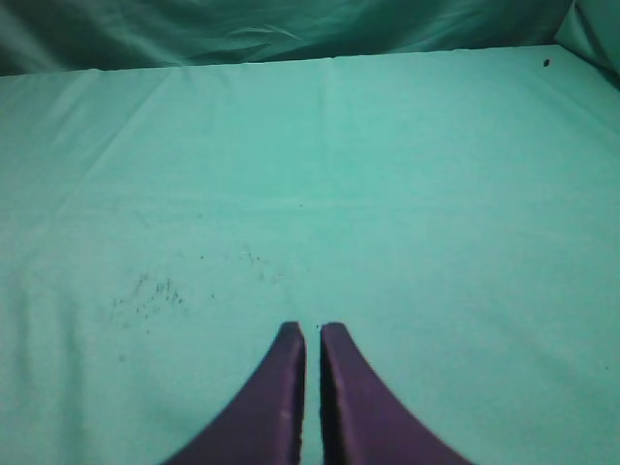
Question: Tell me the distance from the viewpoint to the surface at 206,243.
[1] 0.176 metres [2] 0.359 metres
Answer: 2

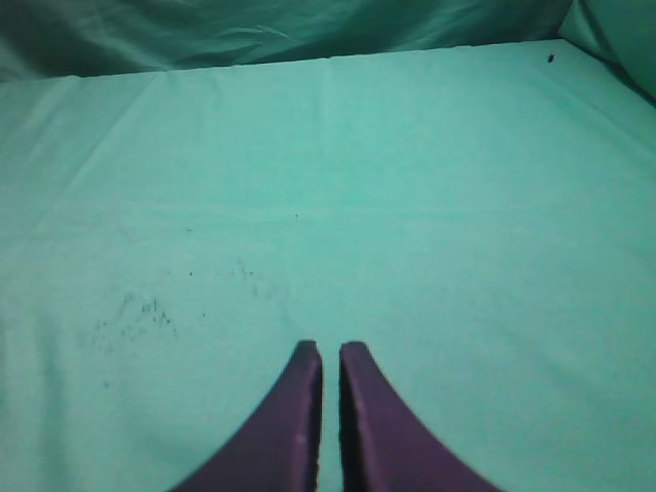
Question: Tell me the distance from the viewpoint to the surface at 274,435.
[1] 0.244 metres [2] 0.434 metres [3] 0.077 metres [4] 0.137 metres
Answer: 3

